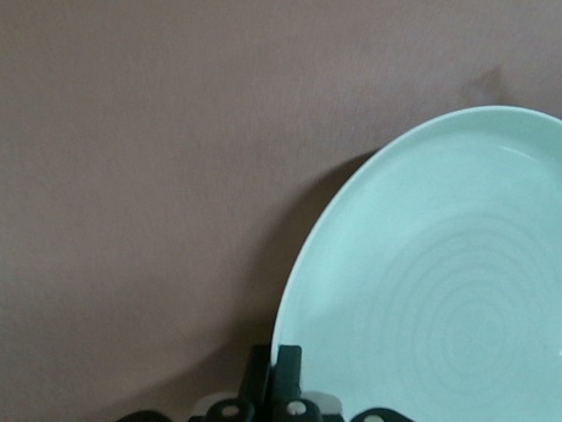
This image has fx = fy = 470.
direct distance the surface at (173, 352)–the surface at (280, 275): 1.9 inches
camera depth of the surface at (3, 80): 6.4 inches
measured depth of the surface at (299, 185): 7.2 inches
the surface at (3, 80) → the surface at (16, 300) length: 2.9 inches
